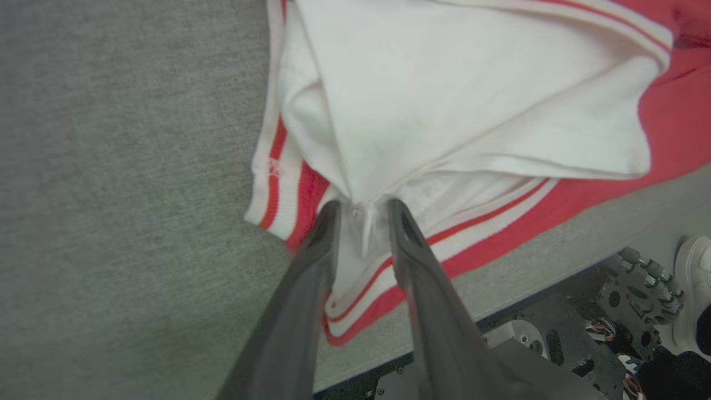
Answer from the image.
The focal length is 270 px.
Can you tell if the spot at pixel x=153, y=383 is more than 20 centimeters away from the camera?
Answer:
no
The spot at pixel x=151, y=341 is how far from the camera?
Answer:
9.1 centimeters
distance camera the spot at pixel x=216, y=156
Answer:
8.9 centimeters
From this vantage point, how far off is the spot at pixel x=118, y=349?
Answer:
8.9 centimeters
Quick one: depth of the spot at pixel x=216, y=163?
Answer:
8.9 centimeters
